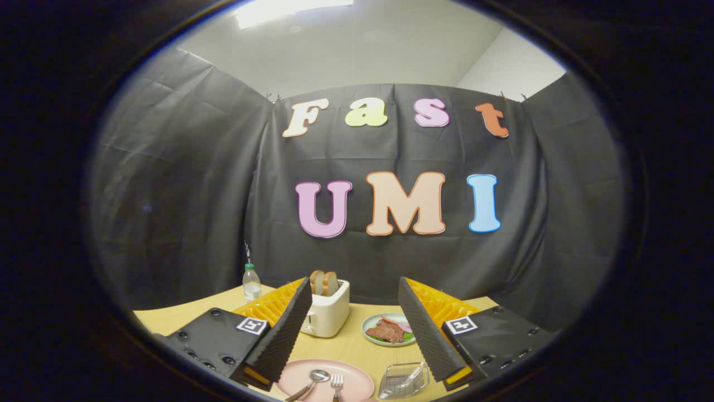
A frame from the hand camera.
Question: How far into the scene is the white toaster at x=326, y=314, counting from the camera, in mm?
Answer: About 395 millimeters

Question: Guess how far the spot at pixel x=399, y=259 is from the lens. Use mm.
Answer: About 730 millimeters

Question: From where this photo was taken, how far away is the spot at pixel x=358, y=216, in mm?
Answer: About 785 millimeters

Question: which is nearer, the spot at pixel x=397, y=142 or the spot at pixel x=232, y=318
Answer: The spot at pixel x=232, y=318

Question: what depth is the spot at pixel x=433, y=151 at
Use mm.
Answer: About 745 millimeters

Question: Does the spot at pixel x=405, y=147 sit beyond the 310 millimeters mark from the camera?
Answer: Yes

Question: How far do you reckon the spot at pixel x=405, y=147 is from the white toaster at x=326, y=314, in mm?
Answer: About 793 millimeters

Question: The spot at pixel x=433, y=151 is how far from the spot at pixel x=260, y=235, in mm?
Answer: About 990 millimeters

